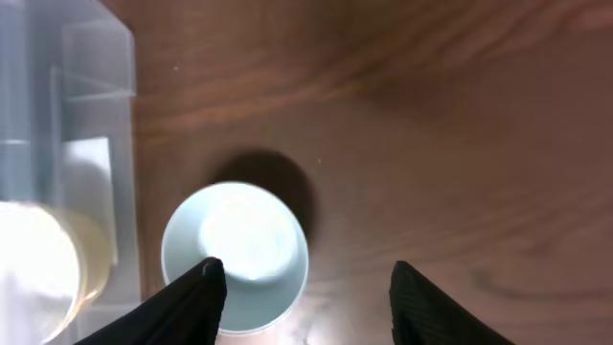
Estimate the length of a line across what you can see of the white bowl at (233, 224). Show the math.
Real size: about 12.5 cm
Edge pixels: (181, 204), (293, 304)
Size in pixels = sqrt((293 - 181)^2 + (304 - 204)^2) = 150 px
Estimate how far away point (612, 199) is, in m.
0.259
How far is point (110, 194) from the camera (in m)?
0.304
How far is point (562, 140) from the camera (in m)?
0.264
